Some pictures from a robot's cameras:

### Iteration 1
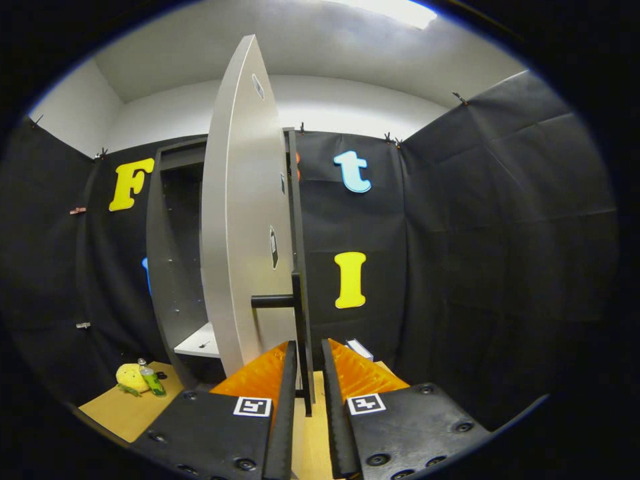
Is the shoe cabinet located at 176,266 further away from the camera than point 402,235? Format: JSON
{"value": false}
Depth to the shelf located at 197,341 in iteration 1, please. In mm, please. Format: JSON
{"value_mm": 477}
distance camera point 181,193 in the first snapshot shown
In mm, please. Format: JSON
{"value_mm": 579}

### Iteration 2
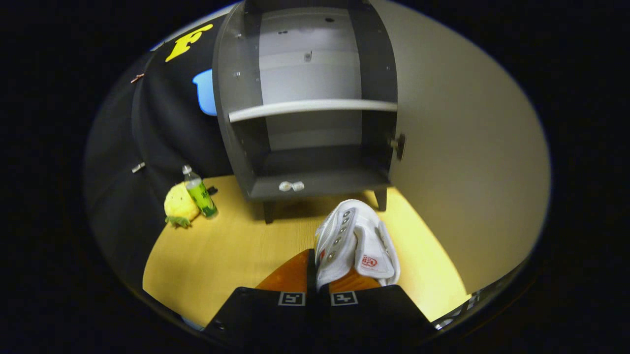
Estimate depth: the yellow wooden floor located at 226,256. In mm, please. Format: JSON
{"value_mm": 310}
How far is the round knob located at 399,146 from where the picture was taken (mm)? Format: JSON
{"value_mm": 282}
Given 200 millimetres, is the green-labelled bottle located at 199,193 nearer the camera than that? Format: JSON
{"value": false}
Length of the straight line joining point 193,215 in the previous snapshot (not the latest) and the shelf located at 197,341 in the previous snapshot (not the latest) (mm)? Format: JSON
{"value_mm": 476}
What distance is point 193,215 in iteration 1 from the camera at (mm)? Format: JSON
{"value_mm": 666}

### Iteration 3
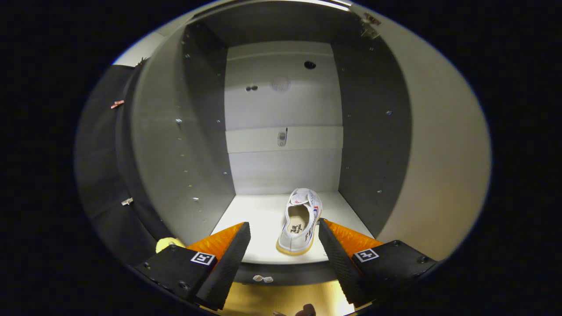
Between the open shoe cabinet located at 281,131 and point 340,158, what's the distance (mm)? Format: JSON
{"value_mm": 194}

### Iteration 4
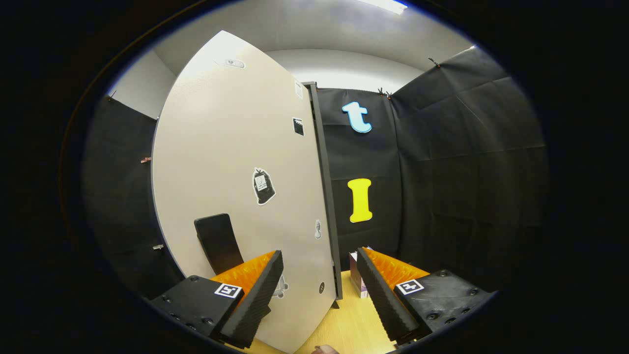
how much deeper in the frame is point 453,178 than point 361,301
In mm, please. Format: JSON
{"value_mm": 163}
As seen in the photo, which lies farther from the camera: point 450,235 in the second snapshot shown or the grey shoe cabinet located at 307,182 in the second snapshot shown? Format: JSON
{"value": "grey shoe cabinet located at 307,182 in the second snapshot shown"}
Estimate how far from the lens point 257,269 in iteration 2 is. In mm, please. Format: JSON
{"value_mm": 290}
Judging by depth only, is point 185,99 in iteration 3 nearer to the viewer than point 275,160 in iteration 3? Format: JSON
{"value": true}
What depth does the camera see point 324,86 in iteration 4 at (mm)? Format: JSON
{"value_mm": 993}
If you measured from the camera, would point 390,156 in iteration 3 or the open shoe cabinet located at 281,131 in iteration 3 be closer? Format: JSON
{"value": "point 390,156 in iteration 3"}
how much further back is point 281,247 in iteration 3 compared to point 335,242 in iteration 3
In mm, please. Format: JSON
{"value_mm": 121}
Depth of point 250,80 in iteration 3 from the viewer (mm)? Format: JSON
{"value_mm": 344}
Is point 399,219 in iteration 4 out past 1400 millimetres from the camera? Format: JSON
{"value": false}
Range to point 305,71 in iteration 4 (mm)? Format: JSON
{"value_mm": 979}
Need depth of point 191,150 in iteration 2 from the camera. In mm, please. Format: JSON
{"value_mm": 563}
